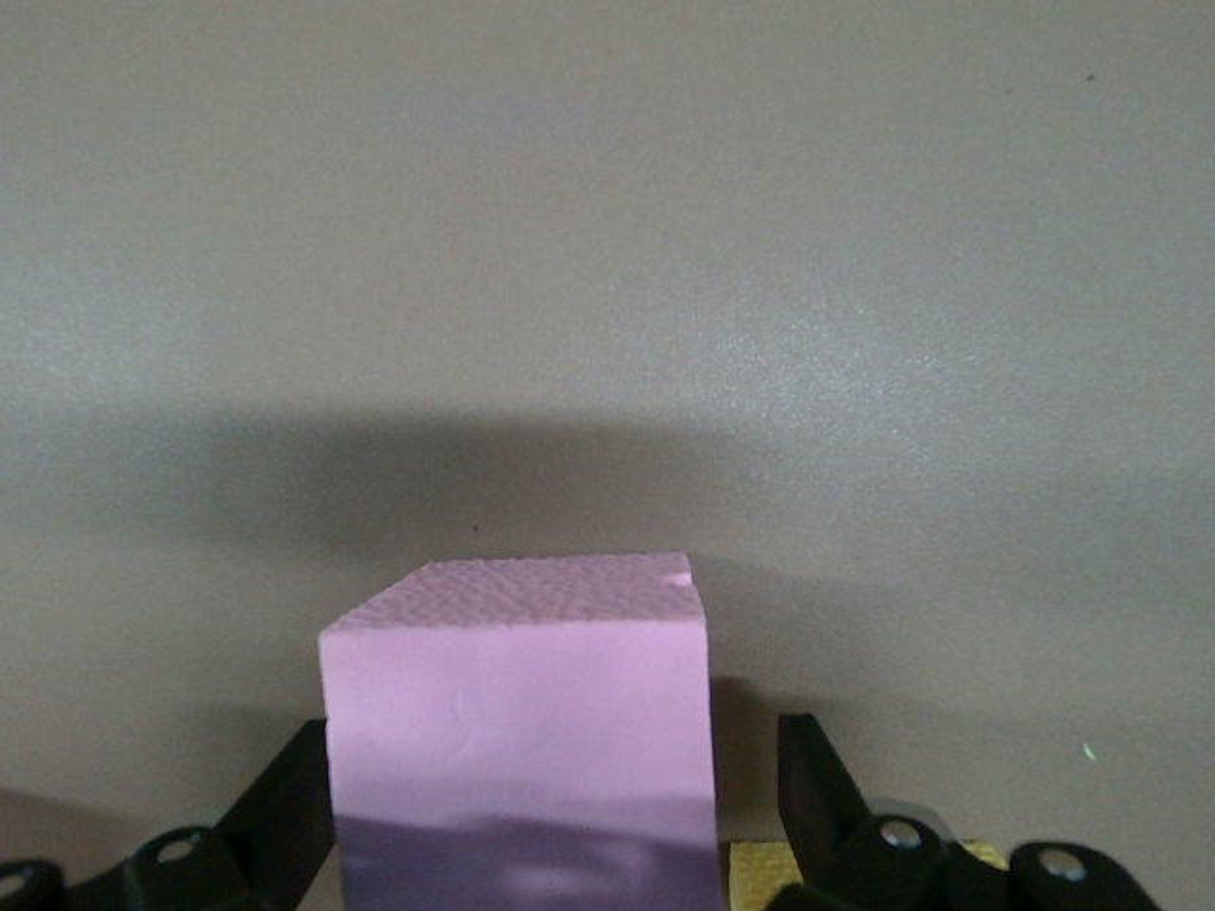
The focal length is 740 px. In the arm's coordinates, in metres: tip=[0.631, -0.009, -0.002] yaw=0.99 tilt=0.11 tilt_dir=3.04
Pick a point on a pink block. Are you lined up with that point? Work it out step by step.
Pink block: pixel (517, 722)
Going straight down, the gripper lands at: (563, 726)
Offset right in the picture ≈ 0.000 m
Offset up in the picture ≈ 0.022 m
Picture right, in the arm's axes = (cos(yaw), sin(yaw)) = (cos(0.99), sin(0.99)) = (0.549, 0.836)
Picture up, in the arm's axes = (-sin(yaw), cos(yaw)) = (-0.836, 0.549)
Move = offset right × picture right + offset up × picture up = 0.000 × (0.549, 0.836) + 0.022 × (-0.836, 0.549) = (-0.018, 0.012) m
New position = tip + move = (0.631, -0.009) + (-0.018, 0.012) = (0.613, 0.003) m
Distance to move = √((-0.018)² + 0.012²) = 0.022 m
Lined up (within 0.02 m)? 0.022 ≥ 0.02, so no
